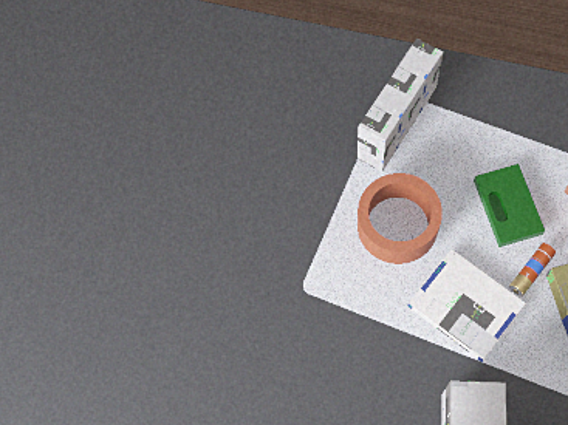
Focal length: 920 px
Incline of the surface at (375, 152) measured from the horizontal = 90°
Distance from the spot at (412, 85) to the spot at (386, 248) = 20.0 centimetres
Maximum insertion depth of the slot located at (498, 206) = 1.0 centimetres
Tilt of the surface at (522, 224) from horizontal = 0°
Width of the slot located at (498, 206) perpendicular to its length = 1.6 centimetres
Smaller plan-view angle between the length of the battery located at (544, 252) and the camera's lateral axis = 50°
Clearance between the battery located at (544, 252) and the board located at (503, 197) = 1.3 centimetres
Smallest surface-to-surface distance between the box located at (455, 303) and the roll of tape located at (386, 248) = 2.2 centimetres
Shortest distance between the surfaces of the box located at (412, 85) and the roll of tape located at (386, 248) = 2.4 centimetres
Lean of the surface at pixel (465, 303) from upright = 90°
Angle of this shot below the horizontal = 69°
